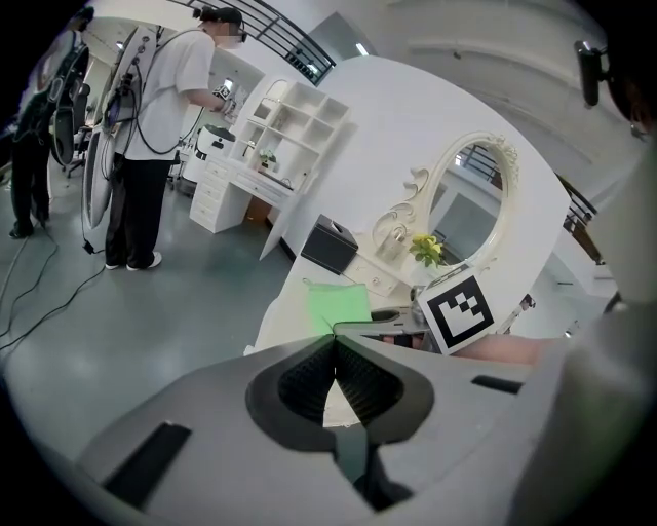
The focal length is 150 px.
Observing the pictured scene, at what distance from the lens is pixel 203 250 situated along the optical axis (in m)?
1.186

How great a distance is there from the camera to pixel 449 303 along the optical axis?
119 millimetres

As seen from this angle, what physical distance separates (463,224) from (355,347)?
11.804 feet

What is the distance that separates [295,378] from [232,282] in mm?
1333

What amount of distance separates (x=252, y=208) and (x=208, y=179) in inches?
33.88

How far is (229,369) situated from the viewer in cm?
5.6

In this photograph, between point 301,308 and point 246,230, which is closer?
point 301,308

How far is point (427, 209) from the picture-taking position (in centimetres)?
45.7

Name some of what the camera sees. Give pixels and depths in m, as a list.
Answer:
- cloth [341,304]: 0.223 m

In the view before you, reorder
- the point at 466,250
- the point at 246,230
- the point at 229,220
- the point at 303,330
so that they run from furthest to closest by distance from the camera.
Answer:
the point at 466,250 > the point at 246,230 > the point at 229,220 > the point at 303,330

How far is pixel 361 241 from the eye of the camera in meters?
0.497

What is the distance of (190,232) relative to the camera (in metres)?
1.228

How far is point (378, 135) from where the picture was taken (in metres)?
1.343

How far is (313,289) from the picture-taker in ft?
0.816

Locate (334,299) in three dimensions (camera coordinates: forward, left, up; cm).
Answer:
(23.0, -0.6, -6.0)

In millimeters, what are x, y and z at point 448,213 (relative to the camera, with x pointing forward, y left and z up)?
(2592, -2355, 934)

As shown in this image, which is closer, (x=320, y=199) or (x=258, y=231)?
(x=320, y=199)
